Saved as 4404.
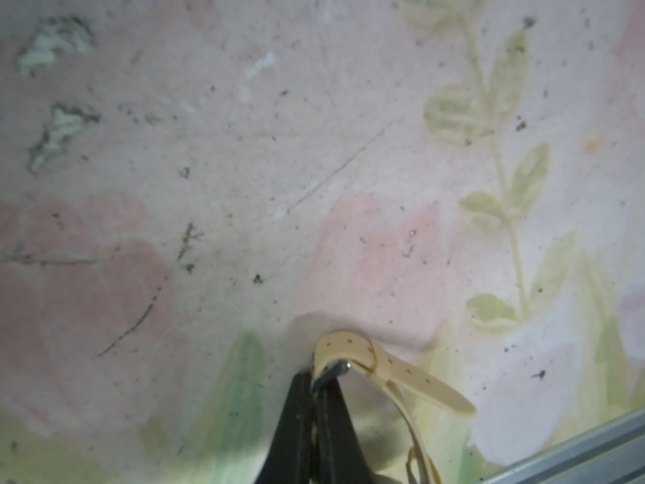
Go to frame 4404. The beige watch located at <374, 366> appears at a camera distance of 3.3 inches.
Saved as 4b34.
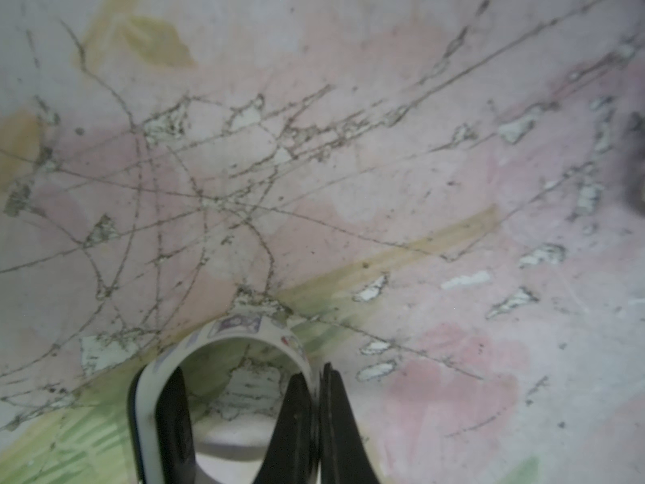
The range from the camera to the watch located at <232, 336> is 3.5 inches.
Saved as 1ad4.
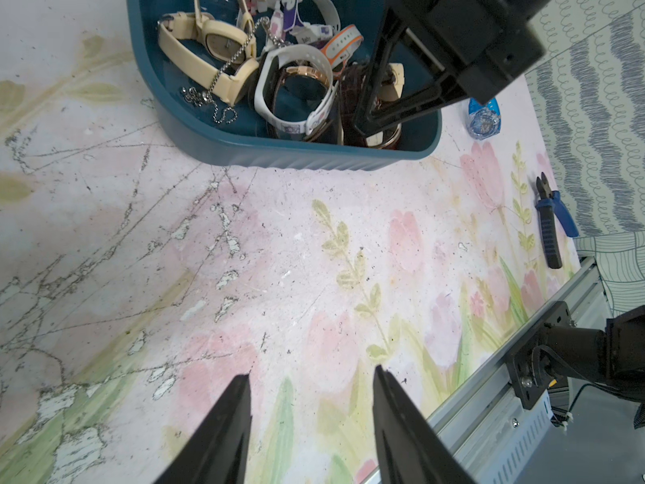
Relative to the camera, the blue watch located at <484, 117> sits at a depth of 15.0 inches.
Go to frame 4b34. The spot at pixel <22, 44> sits 2.8 inches from the camera.
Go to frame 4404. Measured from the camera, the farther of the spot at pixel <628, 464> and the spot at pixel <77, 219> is the spot at pixel <628, 464>.
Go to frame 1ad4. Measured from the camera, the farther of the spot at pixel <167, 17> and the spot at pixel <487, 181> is the spot at pixel <487, 181>.
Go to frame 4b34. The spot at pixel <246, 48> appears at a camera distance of 3.1 inches.
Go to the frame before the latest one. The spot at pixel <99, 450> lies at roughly 3.9 inches from the camera.
